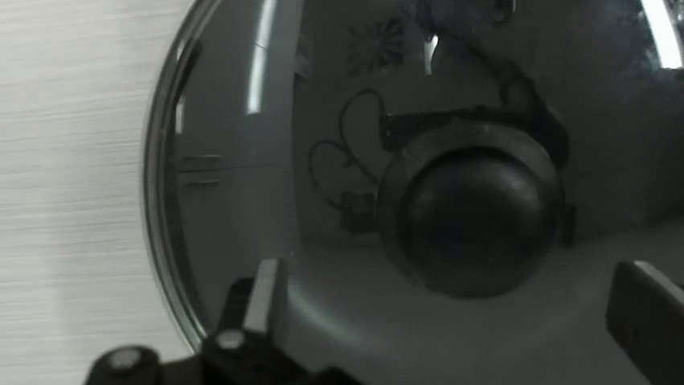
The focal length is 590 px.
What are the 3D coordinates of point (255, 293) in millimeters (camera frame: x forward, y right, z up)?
(136, -20, -24)

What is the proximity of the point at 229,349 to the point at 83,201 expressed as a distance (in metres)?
0.279

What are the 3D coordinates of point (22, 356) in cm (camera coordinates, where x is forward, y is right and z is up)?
(37.3, -20.5, -10.6)

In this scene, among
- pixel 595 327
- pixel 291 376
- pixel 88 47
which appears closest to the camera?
pixel 291 376

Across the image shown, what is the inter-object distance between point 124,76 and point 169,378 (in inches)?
10.60

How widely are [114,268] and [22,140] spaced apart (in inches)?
3.66

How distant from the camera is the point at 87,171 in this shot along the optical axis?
0.351 m

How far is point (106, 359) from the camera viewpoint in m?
0.105

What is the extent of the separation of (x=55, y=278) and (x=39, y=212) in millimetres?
42

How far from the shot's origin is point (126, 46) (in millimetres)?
337

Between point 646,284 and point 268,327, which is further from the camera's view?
point 646,284

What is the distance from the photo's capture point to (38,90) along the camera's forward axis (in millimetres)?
346

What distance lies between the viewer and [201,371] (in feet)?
0.367

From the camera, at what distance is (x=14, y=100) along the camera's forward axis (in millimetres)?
348

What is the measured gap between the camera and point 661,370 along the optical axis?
0.136m

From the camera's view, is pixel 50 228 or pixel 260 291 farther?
pixel 50 228

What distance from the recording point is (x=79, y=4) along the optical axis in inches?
13.24
